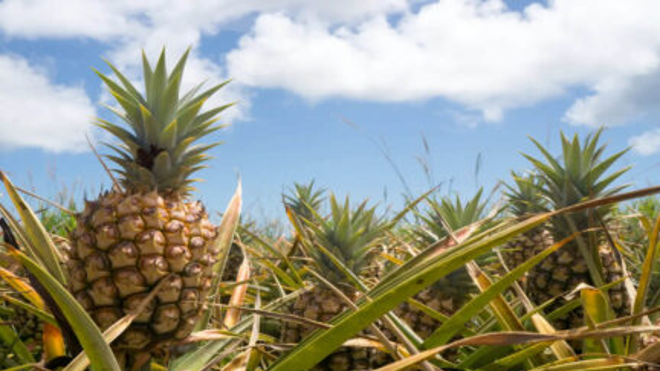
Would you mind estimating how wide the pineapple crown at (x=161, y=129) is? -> Best guess: 11.9 centimeters.
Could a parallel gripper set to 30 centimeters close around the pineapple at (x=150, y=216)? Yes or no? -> yes
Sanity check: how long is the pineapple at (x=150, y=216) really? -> It measures roughly 27.7 centimeters.
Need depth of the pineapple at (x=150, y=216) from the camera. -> About 78.1 centimeters from the camera.
